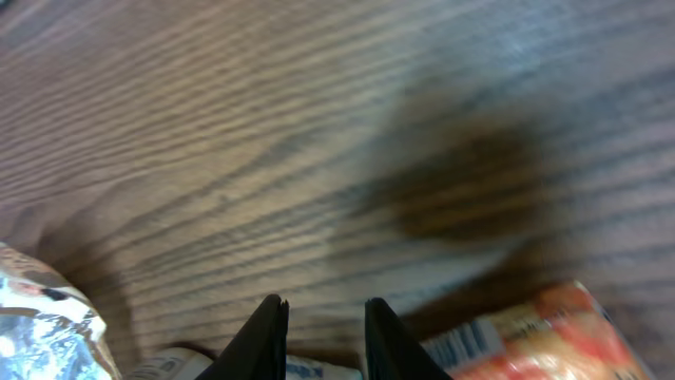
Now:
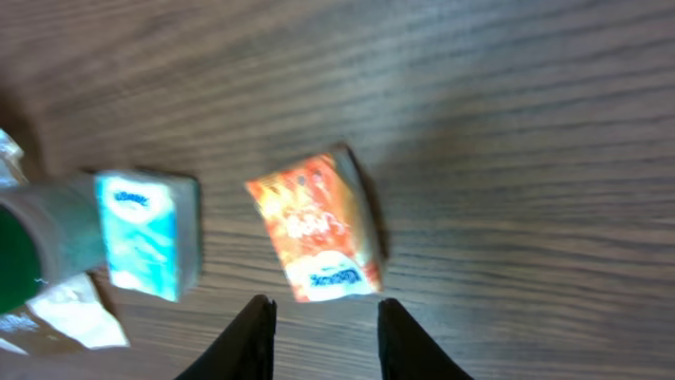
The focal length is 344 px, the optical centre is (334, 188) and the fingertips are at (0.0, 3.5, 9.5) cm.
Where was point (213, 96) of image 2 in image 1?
[381, 242]
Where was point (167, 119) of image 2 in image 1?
[310, 278]
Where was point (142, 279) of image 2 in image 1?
out of view
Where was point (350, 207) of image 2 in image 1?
out of view
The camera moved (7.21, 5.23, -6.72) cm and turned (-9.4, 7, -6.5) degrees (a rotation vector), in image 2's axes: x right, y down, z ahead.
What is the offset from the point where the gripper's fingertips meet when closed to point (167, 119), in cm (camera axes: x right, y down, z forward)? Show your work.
Match in image 1: (310, 278)
Lens distortion: small
With the camera's turn undone = (310, 278) rotated by (9.4, -7, 6.5) degrees = (262, 215)
Disparity in y = 215 - 119 = 96 px
Pixels from centre = 215 - 188 = 27 px
Depth = (focal length × move down - pixels from centre × move ahead) / disparity = (344 × 5.23 - 27 × (-6.72)) / 96 = (1799.12 - (-181.44)) / 96 = 1980.56 / 96 = 20.6 cm
Right of the camera = (x - centre x) × depth / focal length = (167 - 334) × 20.6 / 344 = -10.0 cm
Down from the camera = (y - centre y) × depth / focal length = (119 - 188) × 20.6 / 344 = -4.1 cm
Offset = (right, down, depth) - fingertips = (-10.0, -4.1, 20.6) - (0.0, 3.5, 9.5) = (-10.0, -7.6, 11.1) cm
If I closed now, would that point be between the fingertips? no
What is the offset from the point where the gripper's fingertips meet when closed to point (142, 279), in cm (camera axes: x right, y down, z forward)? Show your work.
Match in image 1: out of view, so can't triangulate
Estimated depth ≈ 21.0 cm
Right of the camera = (x - centre x) × depth / focal length = (142 - 334) × 21.0 / 344 = -11.7 cm
Down from the camera = (y - centre y) × depth / focal length = (279 - 188) × 21.0 / 344 = 5.6 cm
Offset = (right, down, depth) - fingertips = (-11.7, 5.6, 21.0) - (0.0, 3.5, 9.5) = (-11.7, 2.1, 11.5) cm
If I closed now, would that point be between the fingertips? no
